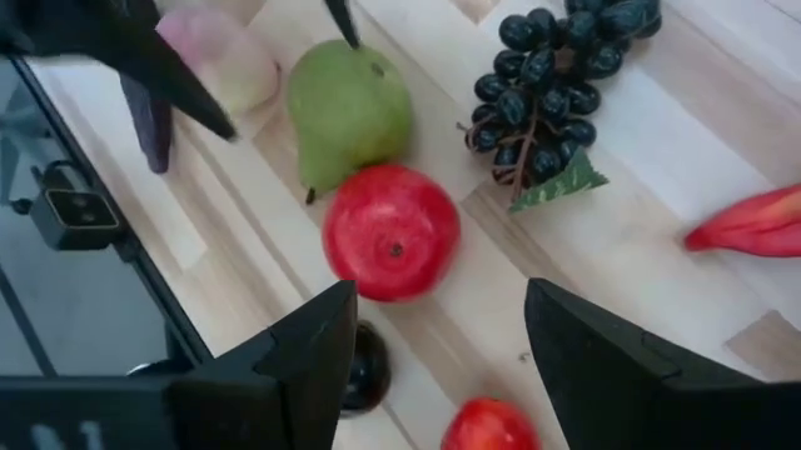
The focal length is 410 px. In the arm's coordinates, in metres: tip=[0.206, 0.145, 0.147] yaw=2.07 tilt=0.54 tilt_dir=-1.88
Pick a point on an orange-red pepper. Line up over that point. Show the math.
Orange-red pepper: pixel (755, 229)
Spot straight below the gripper: (522, 260)
Offset right in the image: about 0.113 m
Offset up in the image: about 0.019 m
Image right, in the arm's axes = (cos(yaw), sin(yaw)) = (cos(2.07), sin(2.07)) = (-0.479, 0.878)
Image up, in the arm's axes = (-sin(yaw), cos(yaw)) = (-0.878, -0.479)
Move = offset right * image right + offset up * image up = 0.113 * (-0.479, 0.878) + 0.019 * (-0.878, -0.479) = (-0.071, 0.090) m
Target = tip + move = (0.206, 0.145) + (-0.071, 0.090) = (0.135, 0.235) m
Distance to move = sqrt((-0.071)^2 + 0.090^2) = 0.115 m
Lined up already (within 0.02 m)? 0.115 >= 0.02, so no
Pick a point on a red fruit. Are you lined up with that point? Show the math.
Red fruit: pixel (391, 229)
Spot straight below the gripper: (522, 260)
Offset right in the image: about -0.058 m
Offset up in the image: about 0.019 m
Image right, in the arm's axes = (cos(yaw), sin(yaw)) = (cos(2.07), sin(2.07)) = (-0.479, 0.878)
Image up, in the arm's axes = (-sin(yaw), cos(yaw)) = (-0.878, -0.479)
Move = offset right * image right + offset up * image up = -0.058 * (-0.479, 0.878) + 0.019 * (-0.878, -0.479) = (0.011, -0.060) m
Target = tip + move = (0.206, 0.145) + (0.011, -0.060) = (0.217, 0.085) m
Distance to move = sqrt(0.011^2 + (-0.060)^2) = 0.061 m
Lined up (within 0.02 m)? 0.061 >= 0.02, so no
